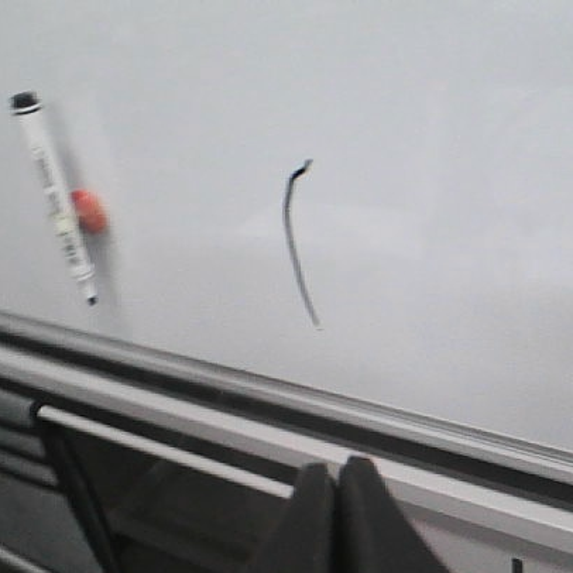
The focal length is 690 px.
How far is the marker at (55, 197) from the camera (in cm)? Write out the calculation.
Real size ≈ 13.9 cm
Opposite edges: (22, 94), (90, 303)
Size in the image = √((90 - 22)² + (303 - 94)²) = 220 px
Depth = focal length · real size / size in the image = 690 · 13.9 / 220 = 43.6 cm
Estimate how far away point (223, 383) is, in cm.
45.8
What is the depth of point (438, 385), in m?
0.369
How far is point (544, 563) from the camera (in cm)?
41.5
